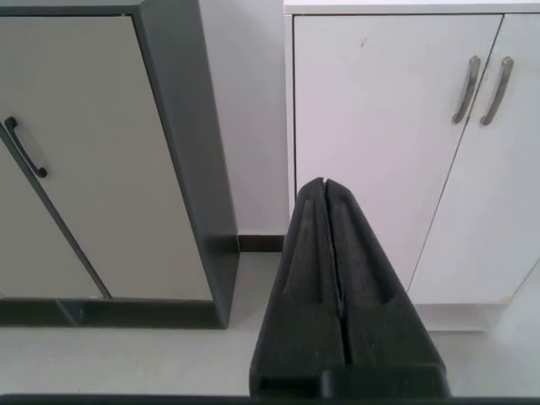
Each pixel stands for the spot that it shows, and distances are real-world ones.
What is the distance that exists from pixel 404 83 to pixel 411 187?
8.16 inches

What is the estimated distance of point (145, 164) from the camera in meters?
0.654

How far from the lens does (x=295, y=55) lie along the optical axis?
1.655 ft

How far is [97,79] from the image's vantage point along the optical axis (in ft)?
1.814

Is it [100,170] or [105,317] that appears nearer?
[100,170]

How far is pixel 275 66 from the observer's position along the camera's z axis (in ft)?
2.766

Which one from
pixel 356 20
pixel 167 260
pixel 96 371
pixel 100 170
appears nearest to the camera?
pixel 356 20

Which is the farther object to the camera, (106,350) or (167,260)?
(106,350)

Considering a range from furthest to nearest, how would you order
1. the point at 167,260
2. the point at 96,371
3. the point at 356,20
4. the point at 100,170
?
the point at 96,371, the point at 167,260, the point at 100,170, the point at 356,20

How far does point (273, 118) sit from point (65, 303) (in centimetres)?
74.2

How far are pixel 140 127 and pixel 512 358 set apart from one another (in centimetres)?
107.2

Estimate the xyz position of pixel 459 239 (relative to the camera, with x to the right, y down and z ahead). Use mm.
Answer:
(395, 76, 752)

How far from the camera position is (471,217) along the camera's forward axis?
2.321ft

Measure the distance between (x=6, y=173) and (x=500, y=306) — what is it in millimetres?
1218

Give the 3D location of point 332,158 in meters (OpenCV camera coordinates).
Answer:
(0.105, -0.074, 0.623)

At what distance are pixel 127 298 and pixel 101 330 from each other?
0.676 feet

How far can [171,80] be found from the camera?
604 millimetres

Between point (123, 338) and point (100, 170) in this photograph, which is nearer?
point (100, 170)

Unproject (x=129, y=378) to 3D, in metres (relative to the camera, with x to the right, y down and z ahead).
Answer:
(-0.367, 0.464, 0.997)

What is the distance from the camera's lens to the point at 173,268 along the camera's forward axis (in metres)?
0.865

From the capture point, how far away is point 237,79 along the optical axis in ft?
2.846

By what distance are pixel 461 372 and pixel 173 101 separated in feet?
3.142

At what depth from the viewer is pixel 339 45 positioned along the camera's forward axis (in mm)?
493
